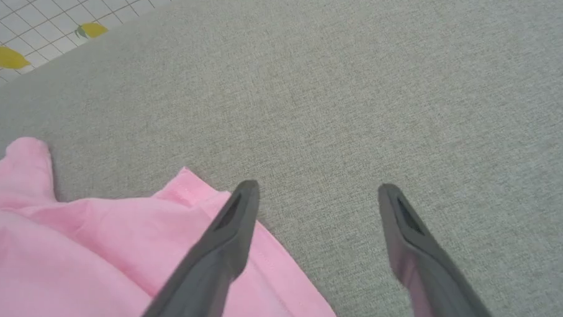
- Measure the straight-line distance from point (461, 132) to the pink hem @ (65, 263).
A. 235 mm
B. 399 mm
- A
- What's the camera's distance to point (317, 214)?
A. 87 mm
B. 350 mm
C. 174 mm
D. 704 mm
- C
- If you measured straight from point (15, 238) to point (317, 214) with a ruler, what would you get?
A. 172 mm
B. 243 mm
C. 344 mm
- A
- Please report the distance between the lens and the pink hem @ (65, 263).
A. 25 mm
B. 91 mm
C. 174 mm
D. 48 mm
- C
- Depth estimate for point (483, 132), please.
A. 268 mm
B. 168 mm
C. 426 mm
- B
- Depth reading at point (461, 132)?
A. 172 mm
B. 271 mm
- A
